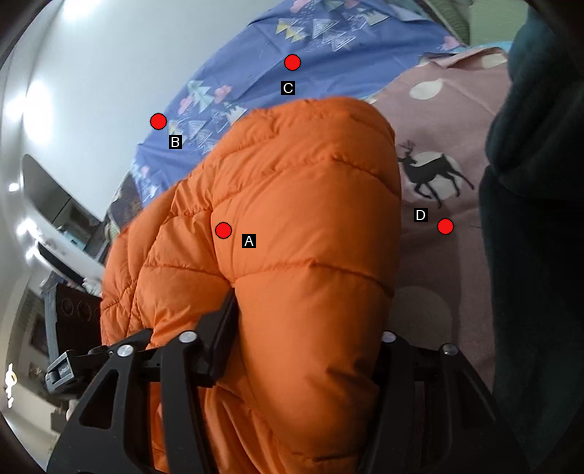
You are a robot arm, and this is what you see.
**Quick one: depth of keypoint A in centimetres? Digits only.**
11.5

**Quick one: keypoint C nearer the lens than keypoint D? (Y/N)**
N

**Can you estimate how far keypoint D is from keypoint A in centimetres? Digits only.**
16.1

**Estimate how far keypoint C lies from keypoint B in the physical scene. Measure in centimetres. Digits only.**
63.0

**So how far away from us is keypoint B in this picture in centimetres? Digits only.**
76.9

